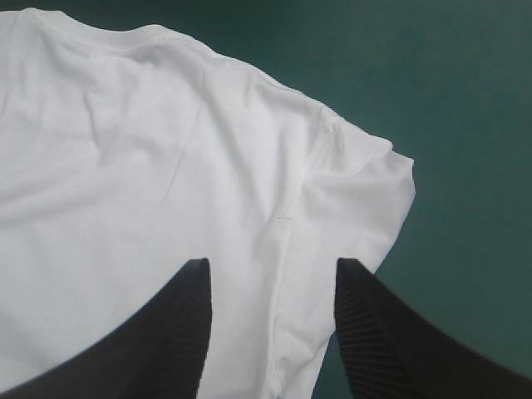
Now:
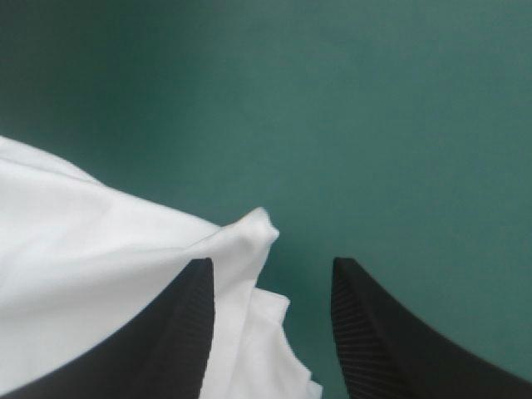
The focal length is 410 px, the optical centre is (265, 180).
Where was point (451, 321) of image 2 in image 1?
[497, 266]
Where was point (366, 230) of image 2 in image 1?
[437, 200]
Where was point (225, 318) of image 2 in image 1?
[342, 235]
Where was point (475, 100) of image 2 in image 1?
[518, 126]
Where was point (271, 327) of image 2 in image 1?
[370, 248]
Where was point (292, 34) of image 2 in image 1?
[393, 76]
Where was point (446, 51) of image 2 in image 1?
[498, 95]
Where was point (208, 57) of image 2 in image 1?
[337, 85]
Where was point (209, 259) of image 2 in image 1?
on the gripper
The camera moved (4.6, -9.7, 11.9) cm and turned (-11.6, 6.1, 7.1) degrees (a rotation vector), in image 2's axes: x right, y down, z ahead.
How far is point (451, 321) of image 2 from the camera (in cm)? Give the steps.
Same point in image 1: (497, 266)
Lens distortion: small
With the camera's turn undone = (497, 266) rotated by (11.6, -6.1, -7.1) degrees = (443, 155)
Parallax in y = 155 - 321 = -166 px
Pixels from centre = 155 - 180 = -25 px
Depth = (focal length * move down - pixels from centre * move ahead) / parallax = (410 * (-9.7) - (-25) * 11.9) / (-166) = (-3977 - (-297.5)) / (-166) = -3679.5 / (-166) = 22.2 cm
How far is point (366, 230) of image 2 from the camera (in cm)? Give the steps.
Same point in image 1: (437, 200)
Lens distortion: small
With the camera's turn undone = (437, 200) rotated by (11.6, -6.1, -7.1) degrees = (386, 99)
Parallax in y = 99 - 230 = -131 px
Pixels from centre = 99 - 180 = -81 px
Depth = (focal length * move down - pixels from centre * move ahead) / parallax = (410 * (-9.7) - (-81) * 11.9) / (-131) = (-3977 - (-963.9)) / (-131) = -3013.1 / (-131) = 23.0 cm
